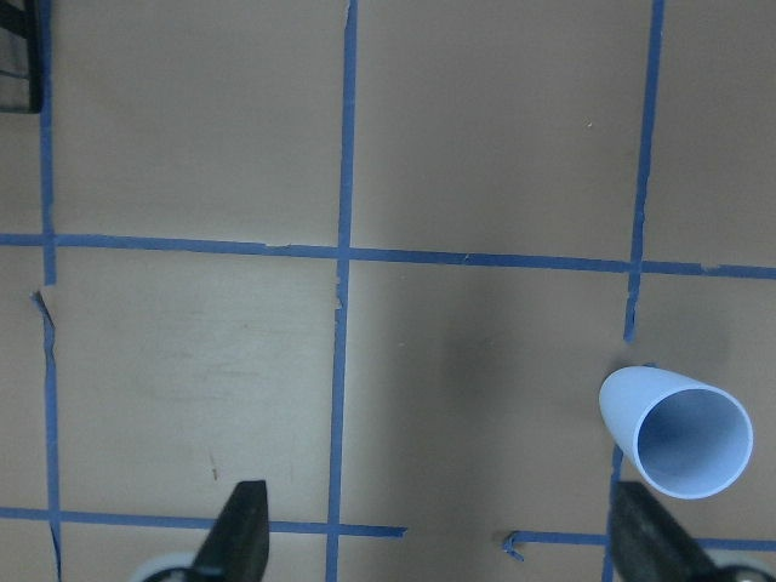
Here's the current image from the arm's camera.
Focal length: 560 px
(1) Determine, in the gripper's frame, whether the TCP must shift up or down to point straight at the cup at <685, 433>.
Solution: Down
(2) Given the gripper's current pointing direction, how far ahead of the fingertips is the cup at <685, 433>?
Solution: About 27.0 centimetres
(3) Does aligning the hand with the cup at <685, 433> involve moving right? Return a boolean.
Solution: True
